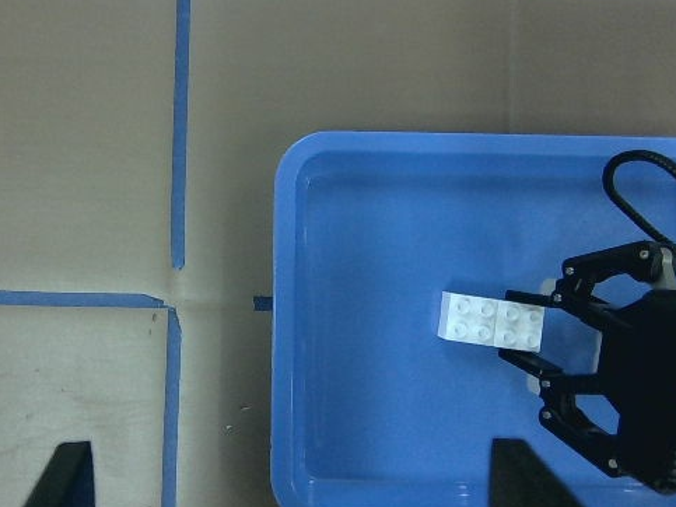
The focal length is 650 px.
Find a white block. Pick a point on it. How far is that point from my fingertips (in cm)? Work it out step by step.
Where the fingertips would meet: pixel (294, 447), depth: about 16.0 cm
White block: pixel (472, 320), depth: about 44.4 cm
Forward = object depth - fingertip depth = 44.4 - 16.0 = 28.4 cm
Right of the fingertips: about 14.3 cm
Down from the fingertips: about 1.5 cm
Distance = sqrt(forward^2 + right^2 + down^2) = sqrt(28.4^2 + 14.3^2 + 1.5^2) = 31.8 cm
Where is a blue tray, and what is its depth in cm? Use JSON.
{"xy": [388, 411], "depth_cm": 45.9}
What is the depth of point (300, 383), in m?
0.456
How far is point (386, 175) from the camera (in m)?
0.466
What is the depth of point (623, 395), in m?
0.352
